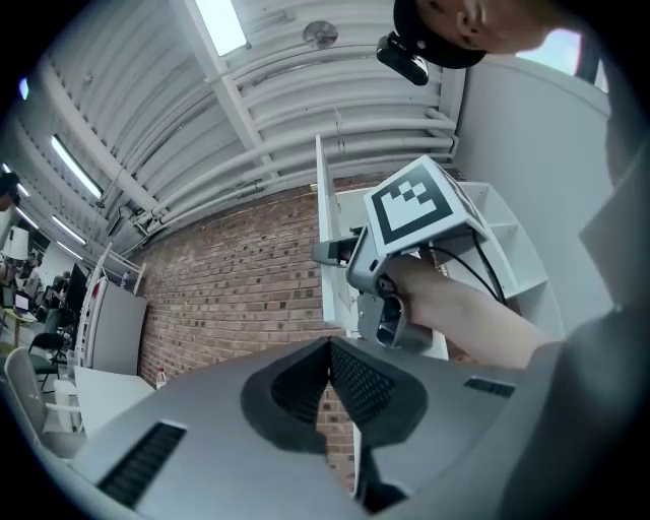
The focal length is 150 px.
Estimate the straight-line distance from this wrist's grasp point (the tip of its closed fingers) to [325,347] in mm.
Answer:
16

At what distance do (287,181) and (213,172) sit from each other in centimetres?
70.0

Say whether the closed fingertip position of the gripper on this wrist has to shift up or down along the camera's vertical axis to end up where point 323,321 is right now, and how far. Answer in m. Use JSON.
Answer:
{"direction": "down", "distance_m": 0.264}

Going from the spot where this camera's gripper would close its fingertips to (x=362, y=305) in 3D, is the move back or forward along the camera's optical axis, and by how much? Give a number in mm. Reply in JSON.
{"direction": "forward", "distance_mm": 34}

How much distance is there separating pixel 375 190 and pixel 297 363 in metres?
0.14

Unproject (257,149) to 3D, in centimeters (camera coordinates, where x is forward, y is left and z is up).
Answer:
(100.4, 54.0, 87.8)

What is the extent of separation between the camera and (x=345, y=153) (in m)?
1.07

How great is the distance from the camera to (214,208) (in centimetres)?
152.5

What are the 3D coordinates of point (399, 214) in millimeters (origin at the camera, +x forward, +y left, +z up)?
(100, -53, 32)

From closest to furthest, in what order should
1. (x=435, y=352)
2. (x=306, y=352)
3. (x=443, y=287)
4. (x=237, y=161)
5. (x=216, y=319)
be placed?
(x=306, y=352)
(x=443, y=287)
(x=435, y=352)
(x=216, y=319)
(x=237, y=161)

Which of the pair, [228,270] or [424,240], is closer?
[424,240]

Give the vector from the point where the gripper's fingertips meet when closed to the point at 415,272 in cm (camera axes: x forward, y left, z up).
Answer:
(1.0, -6.9, 4.3)

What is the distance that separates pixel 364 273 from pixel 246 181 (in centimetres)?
153.3

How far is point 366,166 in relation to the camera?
121.9 centimetres

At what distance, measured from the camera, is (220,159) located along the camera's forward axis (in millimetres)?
1321

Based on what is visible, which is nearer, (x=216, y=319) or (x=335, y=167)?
(x=216, y=319)

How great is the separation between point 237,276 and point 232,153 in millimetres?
1333

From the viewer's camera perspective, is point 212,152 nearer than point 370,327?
No

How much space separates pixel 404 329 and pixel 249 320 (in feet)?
3.13

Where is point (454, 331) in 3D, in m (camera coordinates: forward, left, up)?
(0.097, -0.106, -0.059)

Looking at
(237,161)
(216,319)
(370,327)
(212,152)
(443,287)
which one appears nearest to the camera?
(443,287)

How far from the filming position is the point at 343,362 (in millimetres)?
88

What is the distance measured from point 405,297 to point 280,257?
962mm

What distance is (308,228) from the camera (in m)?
1.08

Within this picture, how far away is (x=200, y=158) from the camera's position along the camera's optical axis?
125.4cm

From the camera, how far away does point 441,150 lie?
3.242ft

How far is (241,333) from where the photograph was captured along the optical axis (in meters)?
0.82
